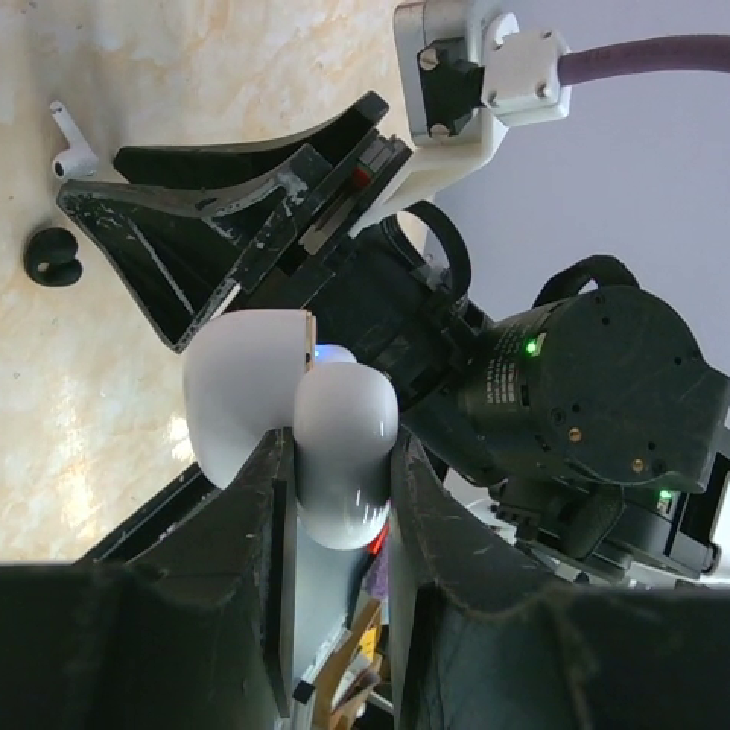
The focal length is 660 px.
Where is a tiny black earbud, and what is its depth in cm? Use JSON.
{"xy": [52, 256], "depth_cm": 26.7}
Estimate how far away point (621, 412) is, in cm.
18.6
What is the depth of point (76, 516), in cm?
35.4
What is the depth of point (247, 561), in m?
0.08
